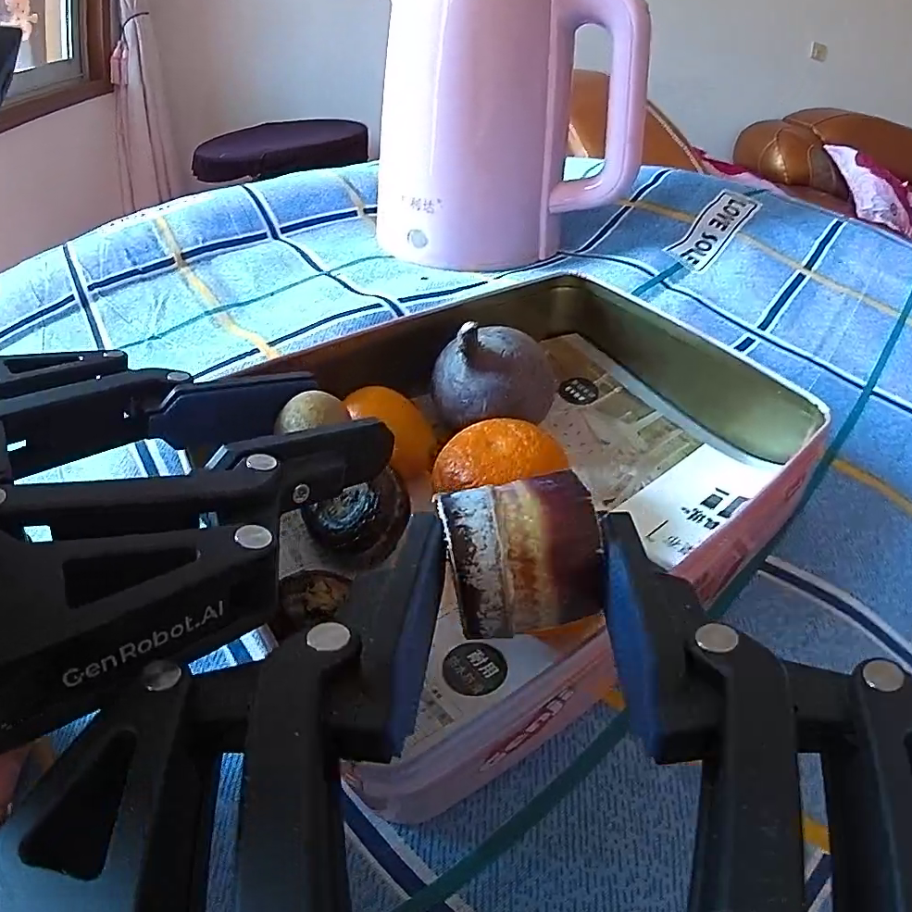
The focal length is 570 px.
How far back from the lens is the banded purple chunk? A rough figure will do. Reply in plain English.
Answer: That's 11 cm.
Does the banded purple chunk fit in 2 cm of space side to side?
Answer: nope
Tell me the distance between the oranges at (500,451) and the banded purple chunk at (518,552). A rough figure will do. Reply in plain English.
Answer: Looks like 7 cm.
